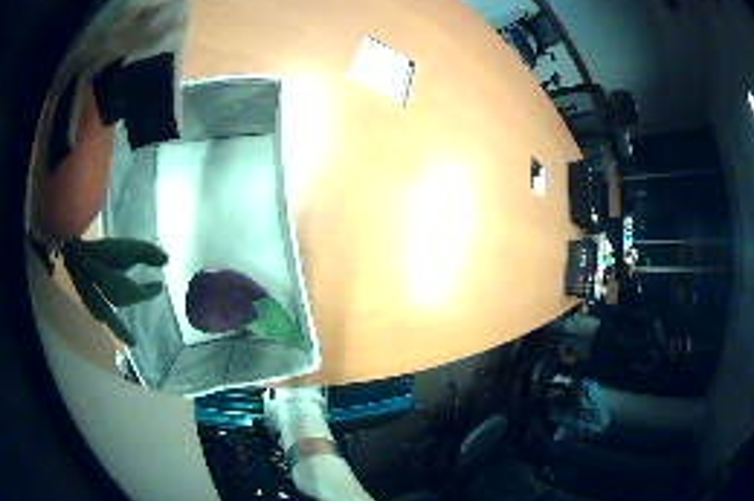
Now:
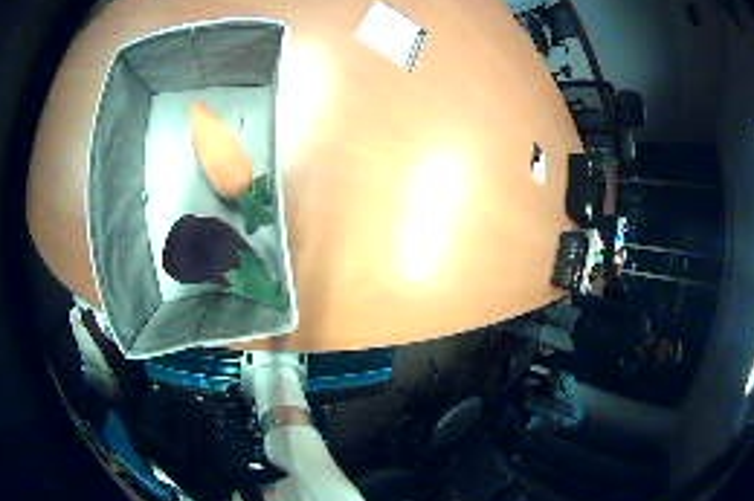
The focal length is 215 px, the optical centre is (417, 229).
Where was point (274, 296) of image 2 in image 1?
[295, 337]
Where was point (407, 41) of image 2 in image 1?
[399, 75]
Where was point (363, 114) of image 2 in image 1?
[365, 153]
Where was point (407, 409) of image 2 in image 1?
[430, 432]
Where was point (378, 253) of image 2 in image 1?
[390, 285]
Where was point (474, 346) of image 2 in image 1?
[494, 363]
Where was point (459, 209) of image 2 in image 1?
[465, 234]
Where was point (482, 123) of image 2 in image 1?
[479, 145]
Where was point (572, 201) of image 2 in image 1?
[576, 208]
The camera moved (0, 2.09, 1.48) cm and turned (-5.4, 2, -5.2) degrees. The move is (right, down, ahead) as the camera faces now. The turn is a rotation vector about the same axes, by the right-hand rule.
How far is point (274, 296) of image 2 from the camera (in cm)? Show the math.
Match in image 1: (295, 337)
Lens distortion: too large to triangulate
Estimated depth ≈ 22.5 cm
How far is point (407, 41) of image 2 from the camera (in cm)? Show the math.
Match in image 1: (399, 75)
Lens distortion: too large to triangulate
Estimated depth ≈ 41.3 cm
